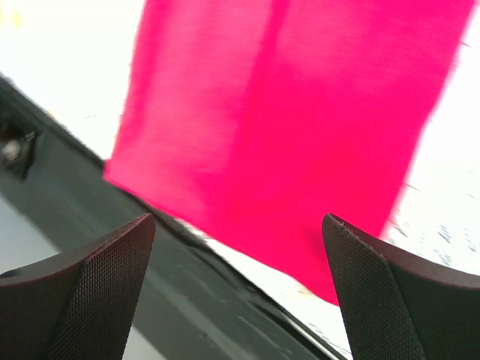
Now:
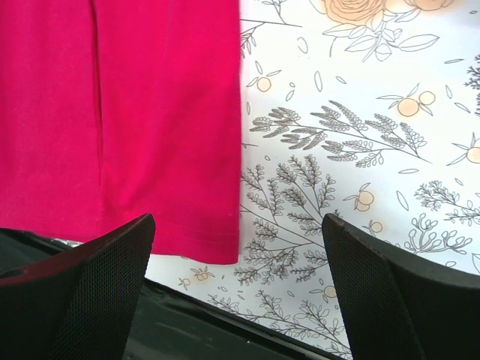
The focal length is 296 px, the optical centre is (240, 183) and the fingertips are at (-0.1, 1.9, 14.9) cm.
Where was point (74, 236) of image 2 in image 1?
[187, 218]
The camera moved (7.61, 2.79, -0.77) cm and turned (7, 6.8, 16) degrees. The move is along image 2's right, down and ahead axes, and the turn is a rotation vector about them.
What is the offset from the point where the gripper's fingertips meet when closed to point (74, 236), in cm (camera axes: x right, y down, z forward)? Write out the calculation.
Same point in image 1: (187, 218)
Lens distortion: small
Without the rotation = (187, 218) rotated by (-7, -6.8, -16) degrees = (166, 276)
Parallax in x = 166 - 74 = 92 px
Pixels from centre = 166 - 240 = -74 px
Depth = (focal length * move right - pixels from centre * move ahead) / parallax = (296 * 7.61 - (-74) * (-0.77)) / 92 = (2252.56 - 56.98) / 92 = 2195.58 / 92 = 23.9 cm
Right of the camera: about -13.6 cm
Down from the camera: about 4.3 cm
Offset = (right, down, depth) - fingertips = (-13.6, 4.3, 23.9) - (-0.1, 1.9, 14.9) = (-13.5, 2.4, 9.0) cm
If I closed now, would that point be between the fingertips? no
